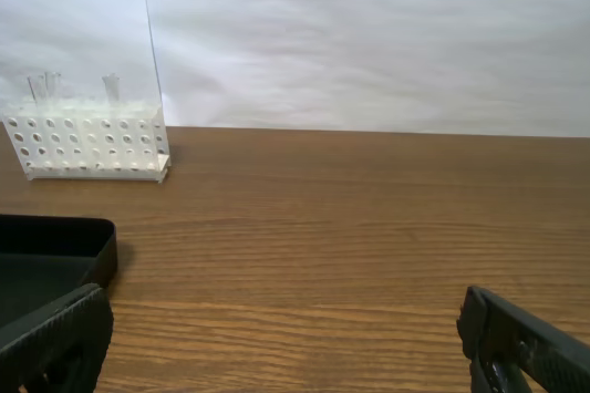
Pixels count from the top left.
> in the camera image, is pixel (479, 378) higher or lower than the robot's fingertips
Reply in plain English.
Pixel (479, 378) is lower in the camera image.
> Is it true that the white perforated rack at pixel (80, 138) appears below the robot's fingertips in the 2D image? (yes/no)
No.
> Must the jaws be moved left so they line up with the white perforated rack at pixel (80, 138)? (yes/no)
yes
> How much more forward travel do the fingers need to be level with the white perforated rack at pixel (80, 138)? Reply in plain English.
The fingertips would draw level with the white perforated rack at pixel (80, 138) after a forward move of 0.319 metres.
